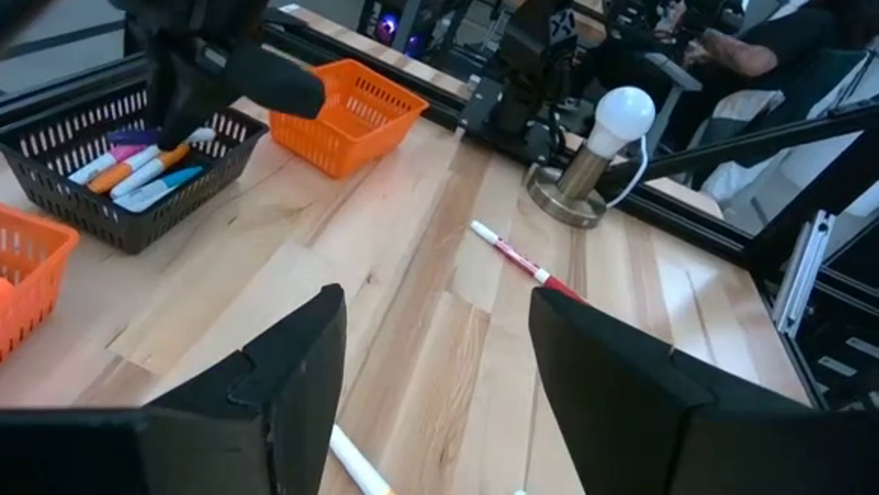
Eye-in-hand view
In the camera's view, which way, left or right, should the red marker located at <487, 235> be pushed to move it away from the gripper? right
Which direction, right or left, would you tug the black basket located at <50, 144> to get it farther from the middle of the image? left
